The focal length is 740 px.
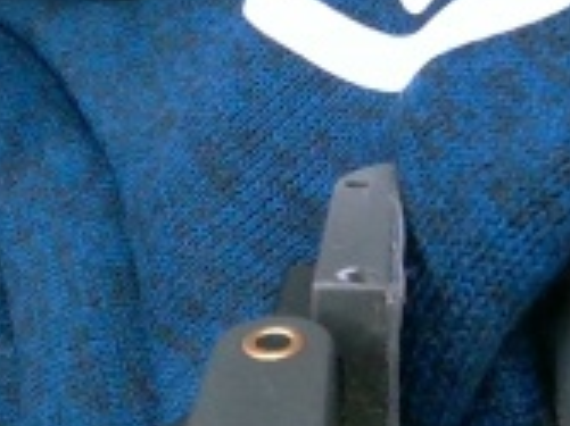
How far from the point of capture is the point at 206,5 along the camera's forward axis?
162 mm

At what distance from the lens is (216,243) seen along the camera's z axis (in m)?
0.12

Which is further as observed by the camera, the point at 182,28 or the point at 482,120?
the point at 182,28

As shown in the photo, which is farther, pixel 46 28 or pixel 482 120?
pixel 46 28

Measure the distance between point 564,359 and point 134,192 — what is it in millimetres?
96

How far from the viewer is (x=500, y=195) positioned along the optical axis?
7.7 cm

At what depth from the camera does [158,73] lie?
16.5 centimetres

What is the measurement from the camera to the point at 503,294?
7.8 centimetres

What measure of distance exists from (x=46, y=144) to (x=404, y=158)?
112 millimetres

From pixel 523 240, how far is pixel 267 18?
0.07 metres

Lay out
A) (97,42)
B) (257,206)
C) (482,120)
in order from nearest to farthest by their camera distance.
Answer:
(482,120) → (257,206) → (97,42)

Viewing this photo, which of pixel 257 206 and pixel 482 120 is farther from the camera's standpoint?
pixel 257 206

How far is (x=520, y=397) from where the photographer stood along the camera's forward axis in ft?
0.28

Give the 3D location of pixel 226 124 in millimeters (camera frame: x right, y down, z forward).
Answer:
(-9, -15, 126)

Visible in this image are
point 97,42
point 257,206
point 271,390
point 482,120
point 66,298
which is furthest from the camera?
point 97,42

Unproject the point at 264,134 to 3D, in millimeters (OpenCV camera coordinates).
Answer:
(-3, -12, 116)

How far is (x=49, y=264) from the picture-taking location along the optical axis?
0.17 meters

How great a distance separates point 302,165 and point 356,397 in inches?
1.72

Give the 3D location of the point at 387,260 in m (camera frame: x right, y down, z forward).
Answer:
(0.010, 0.005, 0.071)

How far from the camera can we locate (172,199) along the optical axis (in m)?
0.13

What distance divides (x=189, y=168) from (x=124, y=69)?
0.185 feet

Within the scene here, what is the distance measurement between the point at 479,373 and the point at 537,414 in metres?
0.01

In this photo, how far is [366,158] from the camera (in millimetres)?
99
